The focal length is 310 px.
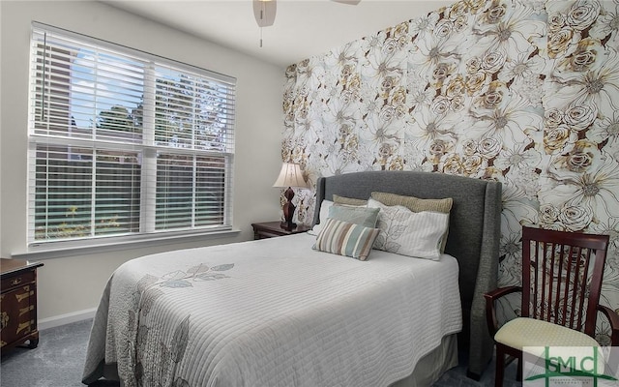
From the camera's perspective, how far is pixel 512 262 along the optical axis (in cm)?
221

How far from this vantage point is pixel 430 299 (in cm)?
184

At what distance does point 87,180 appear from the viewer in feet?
8.56

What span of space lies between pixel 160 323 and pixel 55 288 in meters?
1.86

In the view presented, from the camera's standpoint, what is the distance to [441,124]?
101 inches

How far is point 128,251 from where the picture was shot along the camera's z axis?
9.40 feet

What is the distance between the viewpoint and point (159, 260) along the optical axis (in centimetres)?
183

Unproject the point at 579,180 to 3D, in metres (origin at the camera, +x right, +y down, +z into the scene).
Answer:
(1.71, -0.08, 1.94)

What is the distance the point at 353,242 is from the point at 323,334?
0.97 m

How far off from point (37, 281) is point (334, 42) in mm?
3359

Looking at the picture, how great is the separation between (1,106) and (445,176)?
3.31m

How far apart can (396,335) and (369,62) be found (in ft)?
8.35

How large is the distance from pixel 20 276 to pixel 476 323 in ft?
9.96

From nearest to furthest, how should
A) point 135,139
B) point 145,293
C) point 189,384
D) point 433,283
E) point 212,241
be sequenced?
point 189,384 < point 145,293 < point 433,283 < point 135,139 < point 212,241

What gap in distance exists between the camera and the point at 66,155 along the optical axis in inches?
98.9

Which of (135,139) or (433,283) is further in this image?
(135,139)

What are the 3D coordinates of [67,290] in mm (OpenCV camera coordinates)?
(-1988, 798, 2527)

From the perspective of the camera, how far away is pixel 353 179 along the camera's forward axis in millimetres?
3008

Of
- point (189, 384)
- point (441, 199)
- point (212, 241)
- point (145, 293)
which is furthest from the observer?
point (212, 241)

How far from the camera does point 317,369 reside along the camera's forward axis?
1160mm

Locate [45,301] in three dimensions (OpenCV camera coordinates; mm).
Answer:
(-2075, 849, 2426)

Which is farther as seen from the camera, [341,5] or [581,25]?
[341,5]
